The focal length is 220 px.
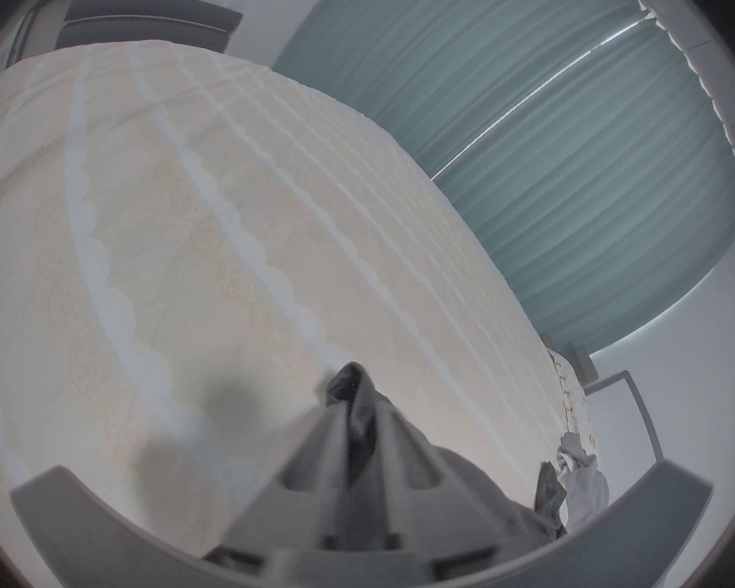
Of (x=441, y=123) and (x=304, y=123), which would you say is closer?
(x=304, y=123)

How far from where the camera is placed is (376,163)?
426 mm

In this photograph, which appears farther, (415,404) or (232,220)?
(415,404)

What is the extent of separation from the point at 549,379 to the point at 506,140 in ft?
3.983

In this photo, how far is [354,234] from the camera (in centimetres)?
20.6

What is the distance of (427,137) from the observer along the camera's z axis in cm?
108.9

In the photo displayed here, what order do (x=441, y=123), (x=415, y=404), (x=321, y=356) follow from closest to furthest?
(x=321, y=356) → (x=415, y=404) → (x=441, y=123)

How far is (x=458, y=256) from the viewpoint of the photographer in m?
0.474

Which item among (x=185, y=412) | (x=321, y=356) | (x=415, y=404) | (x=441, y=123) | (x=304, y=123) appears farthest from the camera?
(x=441, y=123)

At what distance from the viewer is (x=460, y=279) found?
0.381 metres

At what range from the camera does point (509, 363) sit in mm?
369

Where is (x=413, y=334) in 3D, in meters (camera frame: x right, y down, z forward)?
(0.041, 0.036, 0.189)

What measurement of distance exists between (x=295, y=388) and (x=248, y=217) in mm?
110

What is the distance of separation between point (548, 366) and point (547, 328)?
65.4 centimetres

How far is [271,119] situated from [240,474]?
0.349 m

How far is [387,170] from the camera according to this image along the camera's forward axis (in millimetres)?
448

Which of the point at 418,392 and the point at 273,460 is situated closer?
the point at 273,460

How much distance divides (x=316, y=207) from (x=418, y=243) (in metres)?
0.182

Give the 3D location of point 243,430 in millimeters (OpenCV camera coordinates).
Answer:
(-49, 54, 71)

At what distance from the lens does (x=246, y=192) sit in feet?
0.447

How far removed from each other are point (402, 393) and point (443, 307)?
148 millimetres

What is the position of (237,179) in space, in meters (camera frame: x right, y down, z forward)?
(-0.097, -0.086, 0.136)

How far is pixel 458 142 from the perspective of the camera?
40.92 inches
